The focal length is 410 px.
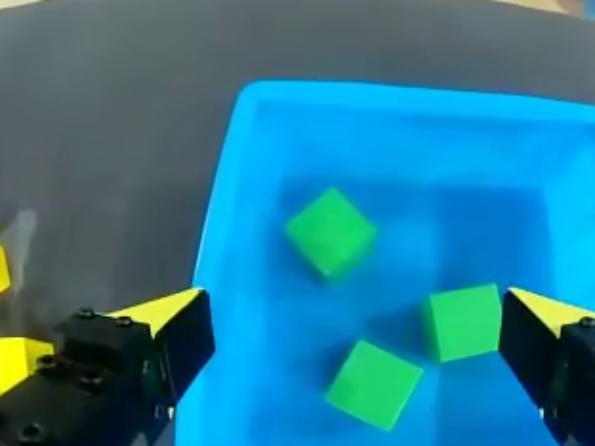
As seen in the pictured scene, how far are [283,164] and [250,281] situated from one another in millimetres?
61

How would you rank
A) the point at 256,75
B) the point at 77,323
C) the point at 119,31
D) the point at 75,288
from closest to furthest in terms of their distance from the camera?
the point at 77,323 < the point at 75,288 < the point at 256,75 < the point at 119,31

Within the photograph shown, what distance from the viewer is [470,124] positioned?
0.150 meters

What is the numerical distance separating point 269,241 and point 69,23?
303 millimetres

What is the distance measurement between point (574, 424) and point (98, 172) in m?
0.269

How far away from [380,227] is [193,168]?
4.48 inches

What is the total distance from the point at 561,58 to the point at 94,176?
13.45 inches

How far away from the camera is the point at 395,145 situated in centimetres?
17.3

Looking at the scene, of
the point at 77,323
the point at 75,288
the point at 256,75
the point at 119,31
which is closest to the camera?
the point at 77,323

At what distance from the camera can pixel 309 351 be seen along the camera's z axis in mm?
185

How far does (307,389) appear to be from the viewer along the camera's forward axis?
17.9 centimetres

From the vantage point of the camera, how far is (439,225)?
0.641ft

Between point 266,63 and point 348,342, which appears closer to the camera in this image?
point 348,342

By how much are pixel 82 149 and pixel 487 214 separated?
0.259 meters

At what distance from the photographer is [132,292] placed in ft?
0.692

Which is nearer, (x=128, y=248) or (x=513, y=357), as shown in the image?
(x=513, y=357)

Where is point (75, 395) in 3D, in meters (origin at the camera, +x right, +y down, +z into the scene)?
(-0.042, 0.033, 0.062)

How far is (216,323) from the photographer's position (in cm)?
13.6

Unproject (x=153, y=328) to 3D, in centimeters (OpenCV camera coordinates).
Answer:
(-3.3, 2.5, 8.6)

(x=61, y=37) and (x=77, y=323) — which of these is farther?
(x=61, y=37)

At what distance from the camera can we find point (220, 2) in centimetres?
28.6

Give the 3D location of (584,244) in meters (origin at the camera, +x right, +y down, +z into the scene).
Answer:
(0.129, 0.015, 0.151)

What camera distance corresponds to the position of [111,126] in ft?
0.832
